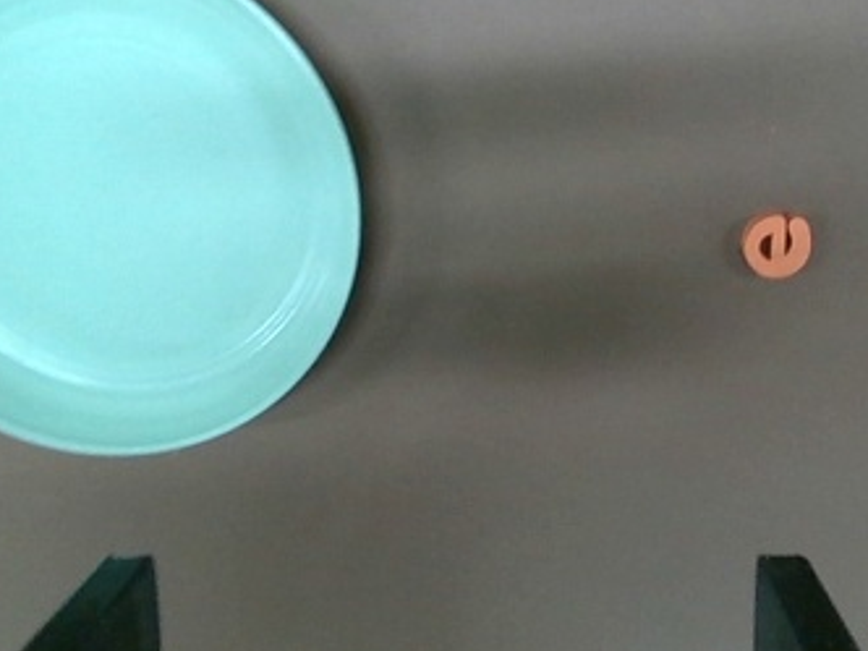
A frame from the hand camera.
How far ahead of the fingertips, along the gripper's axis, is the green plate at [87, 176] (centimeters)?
22.5

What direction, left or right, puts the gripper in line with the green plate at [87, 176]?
left

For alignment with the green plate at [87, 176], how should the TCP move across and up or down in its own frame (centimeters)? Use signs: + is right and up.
[-15.6, 4.9]

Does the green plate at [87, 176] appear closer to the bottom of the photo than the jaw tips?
no

